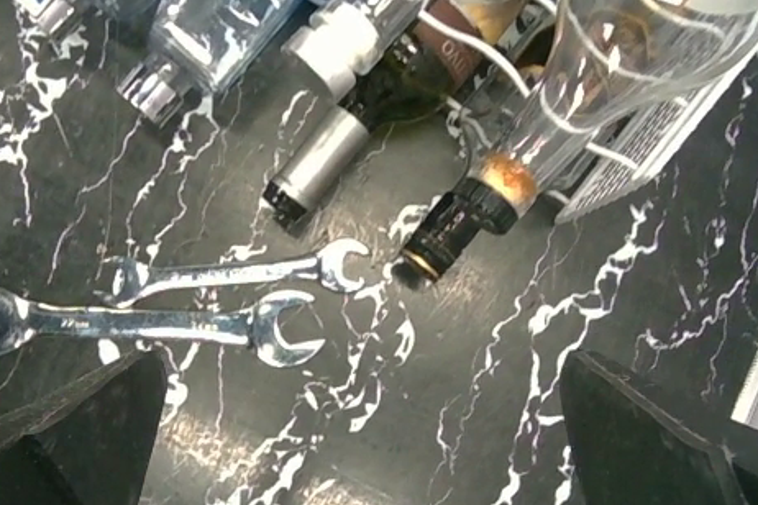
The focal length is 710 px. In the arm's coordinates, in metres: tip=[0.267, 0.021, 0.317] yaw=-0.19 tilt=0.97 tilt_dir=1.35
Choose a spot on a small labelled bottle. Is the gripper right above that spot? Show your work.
Small labelled bottle: at (232, 0)
Going straight down, the gripper lands at: (340, 344)
Gap right in the image ≈ -0.061 m
Gap up in the image ≈ 0.190 m
Image right, in the arm's axes = (cos(yaw), sin(yaw)) = (cos(-0.19), sin(-0.19)) = (0.982, -0.189)
Image up, in the arm's axes = (-sin(yaw), cos(yaw)) = (0.189, 0.982)
Move = gap right · image right + gap up · image up = -0.061 · (0.982, -0.189) + 0.190 · (0.189, 0.982) = (-0.024, 0.198) m
Goal = tip + move = (0.267, 0.021) + (-0.024, 0.198) = (0.243, 0.219) m
Distance to move = √((-0.024)² + 0.198²) = 0.199 m
Lined up (within 0.02 m)? 0.199 ≥ 0.02, so no
